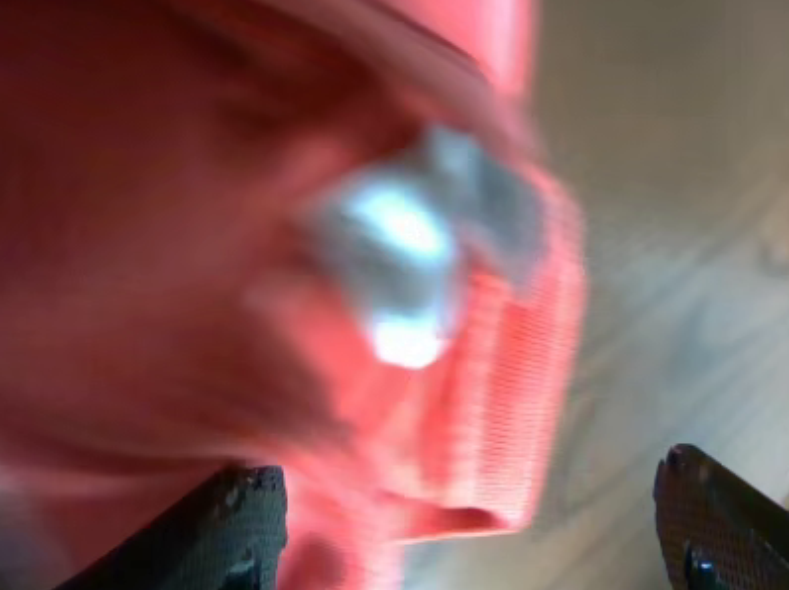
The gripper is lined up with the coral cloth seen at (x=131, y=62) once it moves 7.0 centimeters to the left and 4.9 centimeters up.
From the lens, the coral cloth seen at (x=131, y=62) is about 13.3 centimeters away.
